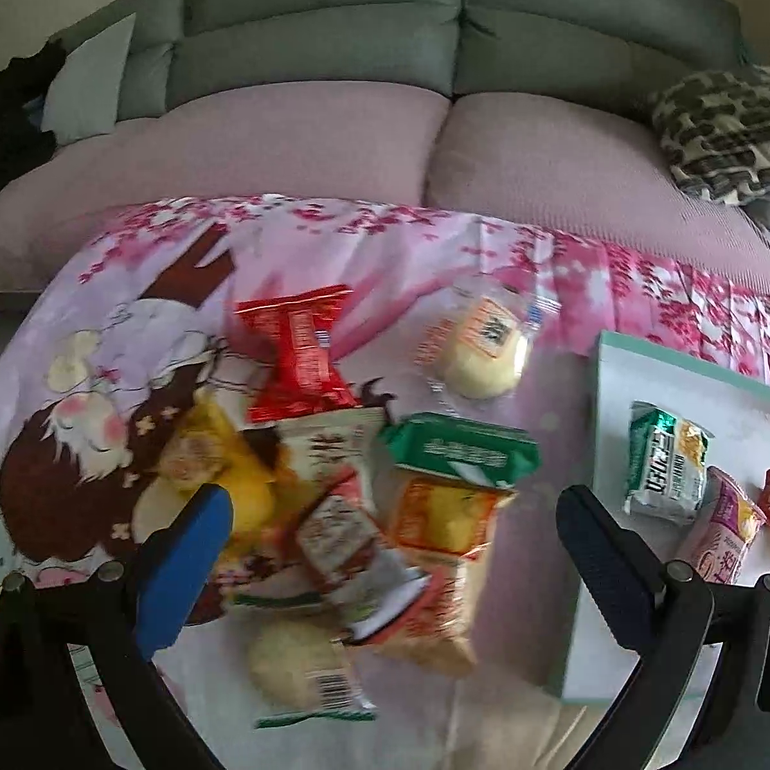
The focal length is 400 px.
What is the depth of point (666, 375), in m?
0.246
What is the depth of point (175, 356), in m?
0.265
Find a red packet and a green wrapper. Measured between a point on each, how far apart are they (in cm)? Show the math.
Red packet: pixel (305, 382), depth ≈ 22.1 cm
Green wrapper: pixel (430, 443), depth ≈ 19.4 cm
Difference in the image plane ≈ 7.5 cm
Depth difference = 22.1 − 19.4 = 2.7 cm
Distance = √(difference in the image plane² + depth difference²) = √(7.5² + 2.7²) = 8.0 cm
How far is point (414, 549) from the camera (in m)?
0.178
